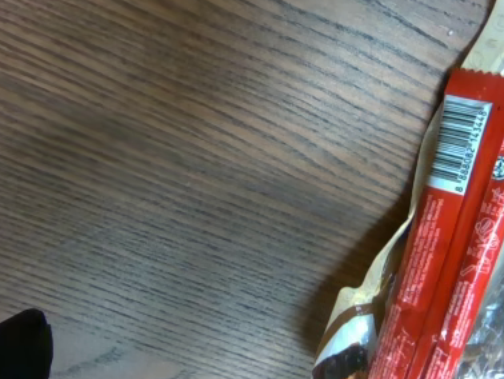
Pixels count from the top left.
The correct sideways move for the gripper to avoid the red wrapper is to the left.
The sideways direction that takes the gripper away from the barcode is left.
